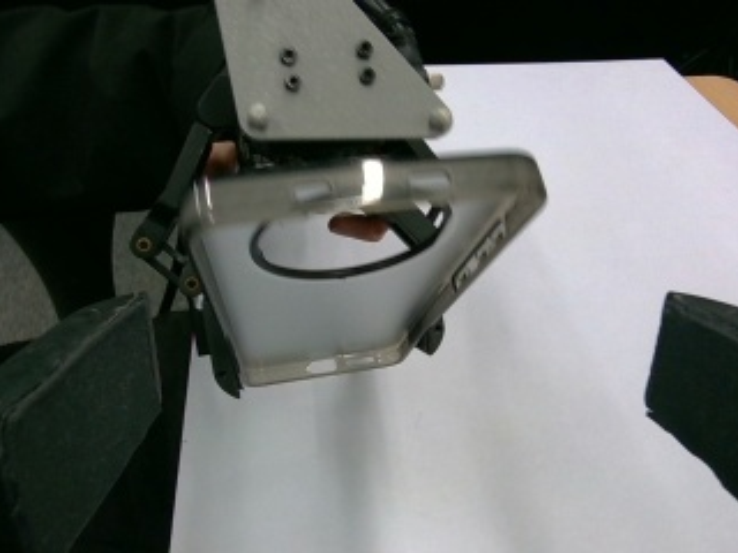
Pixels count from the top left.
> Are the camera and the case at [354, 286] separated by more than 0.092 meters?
yes
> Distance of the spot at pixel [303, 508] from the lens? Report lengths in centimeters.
The camera is 24.8 centimeters from the spot at pixel [303, 508].
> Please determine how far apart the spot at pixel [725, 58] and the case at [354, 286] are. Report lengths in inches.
Straight line: 64.5 inches.
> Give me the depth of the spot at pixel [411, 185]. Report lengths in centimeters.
Roughly 10.4 centimeters from the viewpoint.
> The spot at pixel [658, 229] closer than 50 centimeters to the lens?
yes
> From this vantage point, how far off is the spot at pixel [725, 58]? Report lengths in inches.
The spot at pixel [725, 58] sits about 53.2 inches away.
